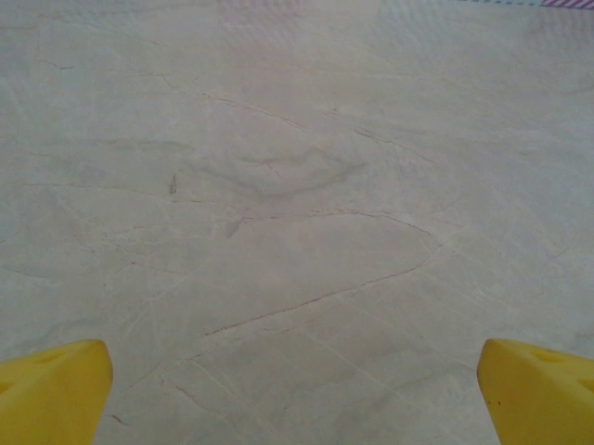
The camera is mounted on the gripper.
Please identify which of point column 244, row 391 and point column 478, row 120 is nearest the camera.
point column 244, row 391

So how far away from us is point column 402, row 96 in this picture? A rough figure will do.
25 centimetres

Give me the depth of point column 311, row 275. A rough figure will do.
16 centimetres

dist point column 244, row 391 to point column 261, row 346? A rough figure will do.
2 centimetres

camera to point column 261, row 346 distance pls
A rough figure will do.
14 centimetres

